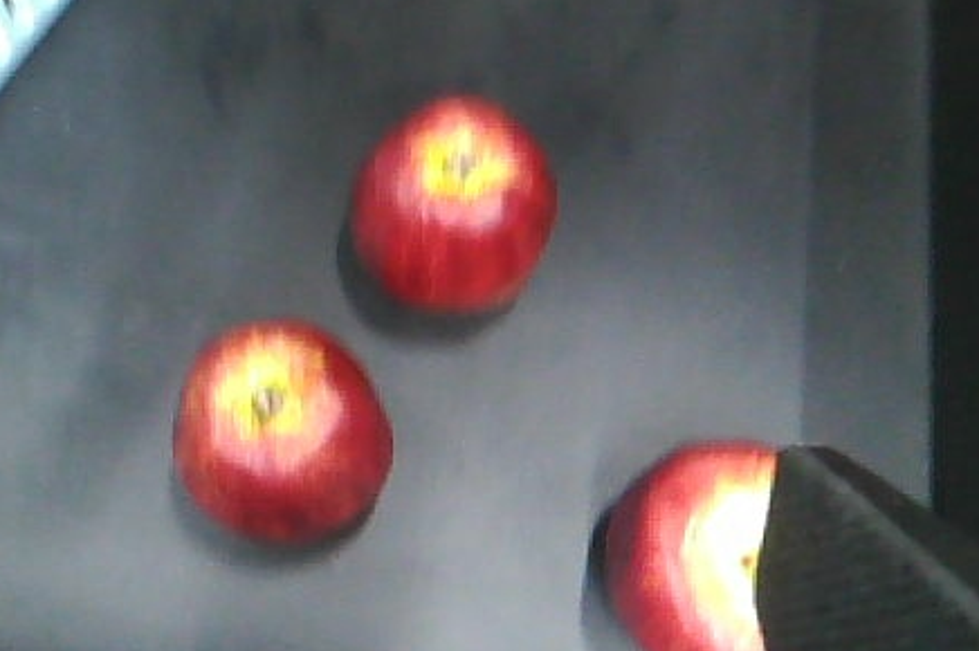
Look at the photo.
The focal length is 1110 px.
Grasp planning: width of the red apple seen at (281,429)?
Just about 7.0 centimetres.

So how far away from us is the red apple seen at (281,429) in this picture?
33.9 centimetres, roughly.

